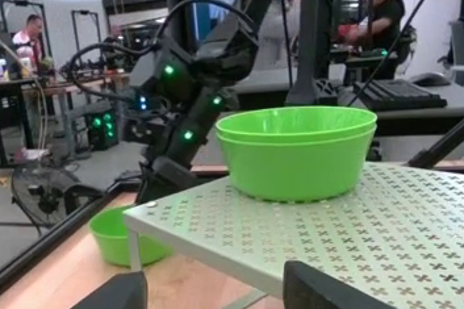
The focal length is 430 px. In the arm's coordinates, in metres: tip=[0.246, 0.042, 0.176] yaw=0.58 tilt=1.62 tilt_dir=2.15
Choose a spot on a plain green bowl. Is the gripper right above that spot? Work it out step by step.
Plain green bowl: pixel (283, 172)
Where the gripper would land: below the picture
Offset right in the picture ≈ 0.063 m
Offset up in the picture ≈ 0.184 m
Picture right, in the arm's axes = (cos(yaw), sin(yaw)) = (cos(0.58), sin(0.58)) = (0.836, 0.548)
Picture up, in the arm's axes = (-sin(yaw), cos(yaw)) = (-0.548, 0.836)
Move = offset right × picture right + offset up × picture up = 0.063 × (0.836, 0.548) + 0.184 × (-0.548, 0.836) = (-0.048, 0.188) m
Target = tip + move = (0.246, 0.042) + (-0.048, 0.188) = (0.198, 0.230) m
Distance to move = √((-0.048)² + 0.188²) = 0.194 m
Lined up (within 0.02 m)? 0.194 ≥ 0.02, so no
